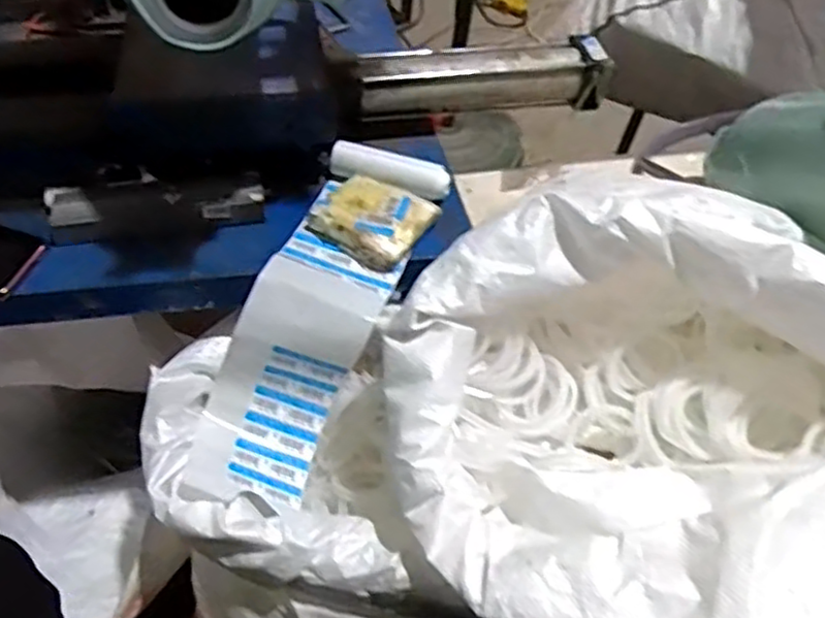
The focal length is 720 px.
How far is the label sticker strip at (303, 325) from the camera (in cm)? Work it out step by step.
Edges: (390, 152), (224, 501)
Physical span ≈ 36.2 cm
Span in pixels = sqrt((390 - 224)^2 + (501 - 152)^2) = 386 px
Distance = focal length * physical span / span in pixels = 720 * 36.2 / 386 = 67.5 cm
